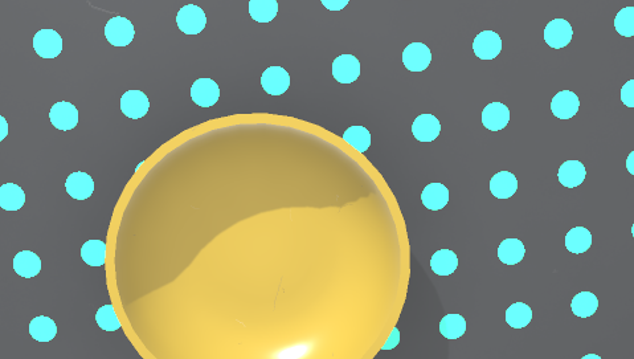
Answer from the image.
* **the surface at (x=376, y=314) depth estimate:** 26.0 cm
* **the bowl near (x=257, y=261) z distance from camera:** 26.9 cm
* **camera depth of the surface at (x=483, y=302):** 27.8 cm
